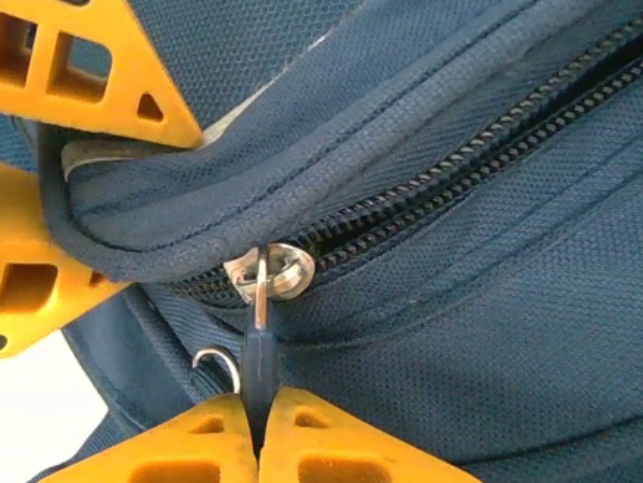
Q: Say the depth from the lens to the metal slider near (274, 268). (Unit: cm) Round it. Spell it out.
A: eleven centimetres
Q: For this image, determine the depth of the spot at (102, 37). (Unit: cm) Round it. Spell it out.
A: nine centimetres
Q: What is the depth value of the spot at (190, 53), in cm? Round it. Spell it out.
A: twelve centimetres
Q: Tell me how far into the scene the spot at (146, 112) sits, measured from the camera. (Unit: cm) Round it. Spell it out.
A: ten centimetres
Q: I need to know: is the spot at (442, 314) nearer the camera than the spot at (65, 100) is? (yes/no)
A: no
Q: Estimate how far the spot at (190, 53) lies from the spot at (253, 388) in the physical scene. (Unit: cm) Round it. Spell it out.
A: seven centimetres
